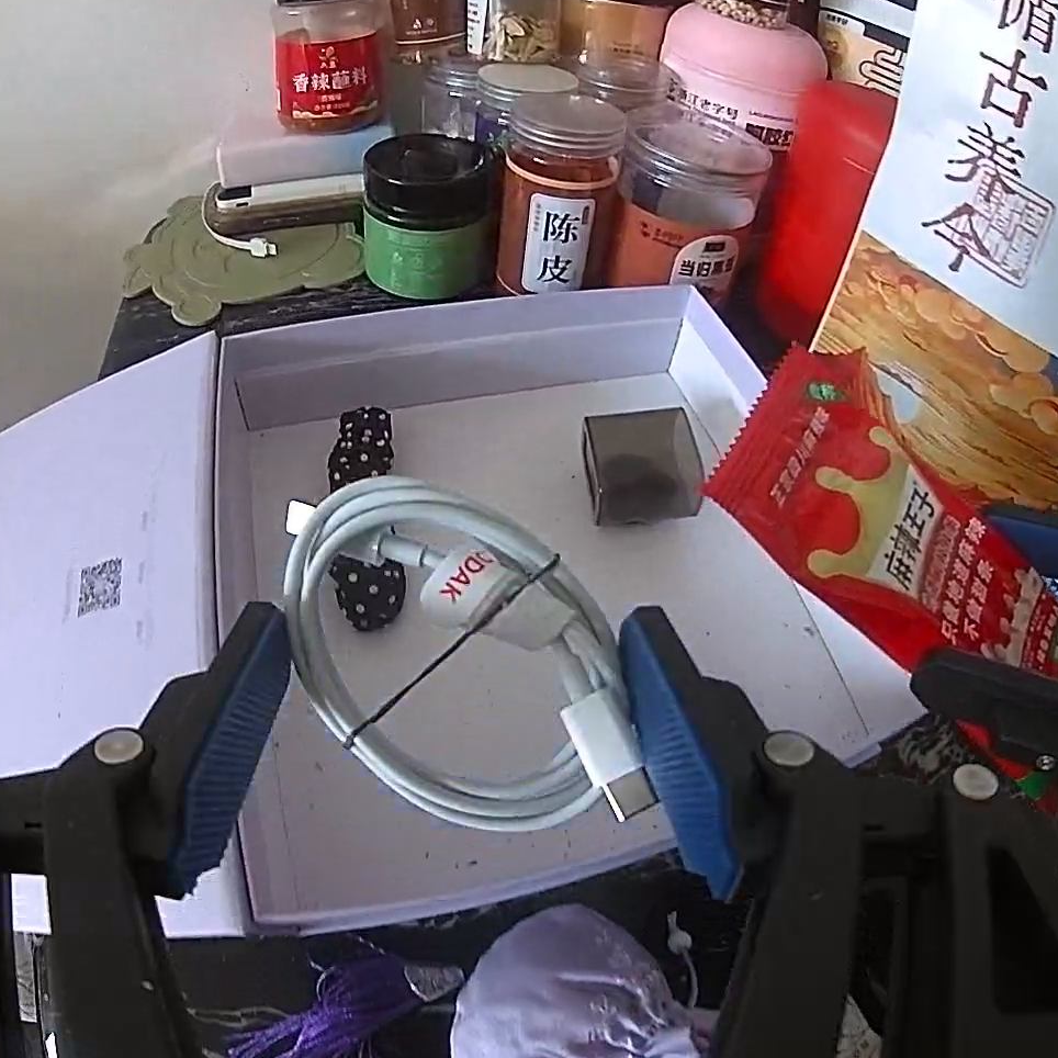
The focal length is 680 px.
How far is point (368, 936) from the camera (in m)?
0.17
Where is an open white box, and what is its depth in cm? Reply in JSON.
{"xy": [465, 316], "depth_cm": 29.9}
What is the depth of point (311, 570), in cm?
12.0
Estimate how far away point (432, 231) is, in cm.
35.1
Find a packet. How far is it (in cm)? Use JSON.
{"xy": [882, 536], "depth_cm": 12.7}
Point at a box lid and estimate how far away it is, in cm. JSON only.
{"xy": [26, 591], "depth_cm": 20.7}
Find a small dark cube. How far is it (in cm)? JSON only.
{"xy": [636, 464], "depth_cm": 26.6}
